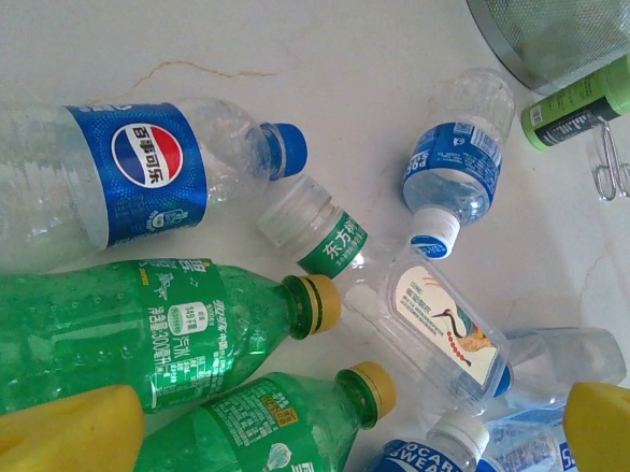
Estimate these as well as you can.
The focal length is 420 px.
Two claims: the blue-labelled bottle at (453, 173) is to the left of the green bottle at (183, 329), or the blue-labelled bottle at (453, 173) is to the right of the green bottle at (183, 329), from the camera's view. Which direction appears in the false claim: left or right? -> left
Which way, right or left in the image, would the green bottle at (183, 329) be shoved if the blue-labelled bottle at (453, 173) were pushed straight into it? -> left
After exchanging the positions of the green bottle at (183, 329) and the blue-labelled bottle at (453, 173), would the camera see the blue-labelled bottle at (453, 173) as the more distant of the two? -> no
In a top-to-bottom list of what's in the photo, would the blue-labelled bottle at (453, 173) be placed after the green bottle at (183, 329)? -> no
